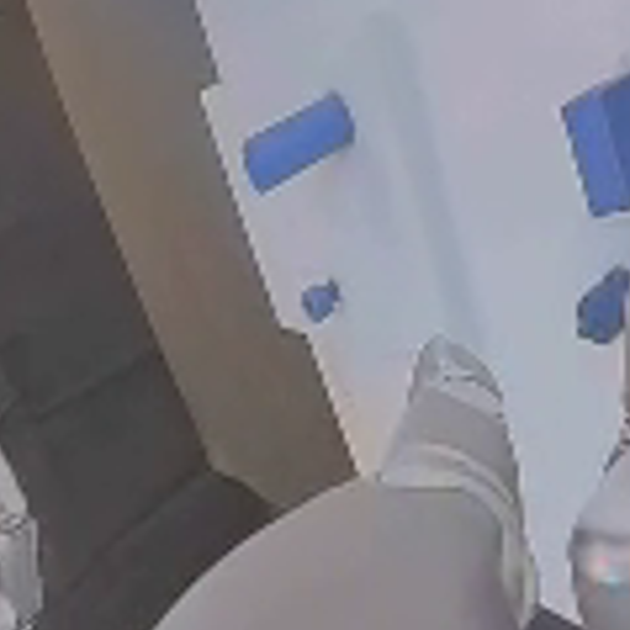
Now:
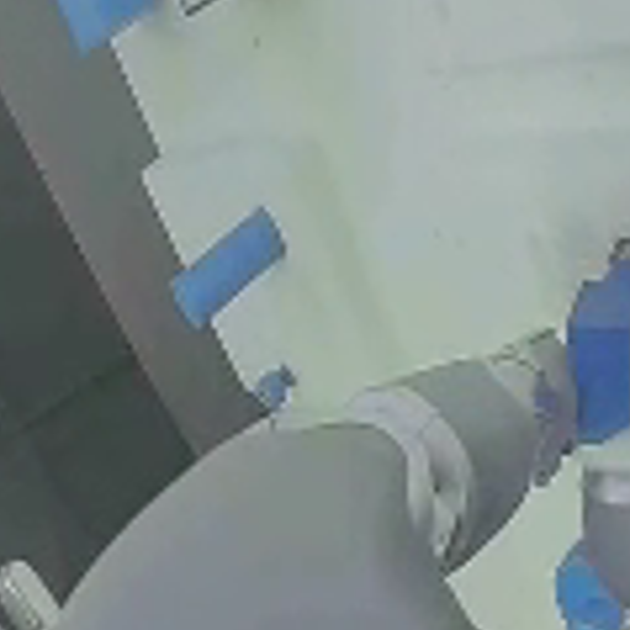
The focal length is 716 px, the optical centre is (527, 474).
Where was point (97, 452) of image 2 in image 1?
[105, 455]
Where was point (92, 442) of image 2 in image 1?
[100, 444]
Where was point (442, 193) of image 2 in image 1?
[530, 39]
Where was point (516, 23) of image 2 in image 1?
out of view
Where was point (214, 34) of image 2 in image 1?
out of view
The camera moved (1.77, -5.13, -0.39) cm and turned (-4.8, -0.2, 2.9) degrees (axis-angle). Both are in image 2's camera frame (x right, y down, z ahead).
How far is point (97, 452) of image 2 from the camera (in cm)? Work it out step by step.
In image 1: (105, 455)
Lens distortion: too large to triangulate
Depth by eye ≈ 108.9 cm
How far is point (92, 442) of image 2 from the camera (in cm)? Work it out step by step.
In image 1: (100, 444)
Lens distortion: too large to triangulate
Depth by eye ≈ 107.5 cm
